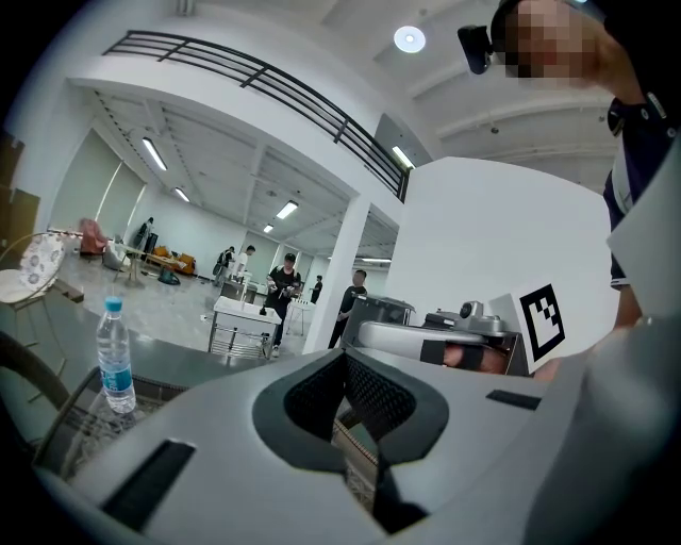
camera to the surface at <256, 241> distance pls
Answer in metres.
=> around 5.19 m
camera to the surface at <388, 220> distance pls
Answer in metres.
=> around 2.49 m
camera to the surface at <228, 225> distance pls
Answer in metres.
=> around 4.68 m
